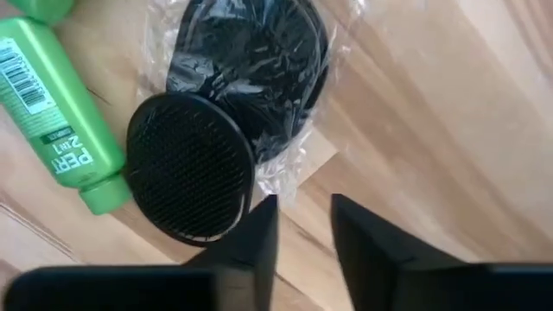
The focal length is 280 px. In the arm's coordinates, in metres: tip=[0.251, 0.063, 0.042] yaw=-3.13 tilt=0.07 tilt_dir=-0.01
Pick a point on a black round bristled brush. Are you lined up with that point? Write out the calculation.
Black round bristled brush: pixel (188, 150)
Going straight down, the gripper lands at: (307, 159)
Offset right in the image ≈ -0.060 m
Offset up in the image ≈ 0.009 m
Image right, in the arm's axes = (cos(yaw), sin(yaw)) = (cos(-3.13), sin(-3.13)) = (-1.000, -0.012)
Image up, in the arm's axes = (-sin(yaw), cos(yaw)) = (0.012, -1.000)
Move = offset right · image right + offset up · image up = -0.060 · (-1.000, -0.012) + 0.009 · (0.012, -1.000) = (0.060, -0.008) m
Target = tip + move = (0.251, 0.063) + (0.060, -0.008) = (0.311, 0.055) m
Length of the move = √(0.060² + (-0.008)²) = 0.061 m
Lined up (within 0.02 m)? 0.061 ≥ 0.02, so no
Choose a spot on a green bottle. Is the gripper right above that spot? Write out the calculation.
Green bottle: pixel (45, 96)
Going straight down, the gripper lands at: (307, 159)
Offset right in the image ≈ -0.120 m
Offset up in the image ≈ 0.037 m
Image right, in the arm's axes = (cos(yaw), sin(yaw)) = (cos(-3.13), sin(-3.13)) = (-1.000, -0.012)
Image up, in the arm's axes = (-sin(yaw), cos(yaw)) = (0.012, -1.000)
Move = offset right · image right + offset up · image up = -0.120 · (-1.000, -0.012) + 0.037 · (0.012, -1.000) = (0.120, -0.036) m
Target = tip + move = (0.251, 0.063) + (0.120, -0.036) = (0.371, 0.027) m
Length of the move = √(0.120² + (-0.036)²) = 0.125 m
Lined up (within 0.02 m)? 0.125 ≥ 0.02, so no
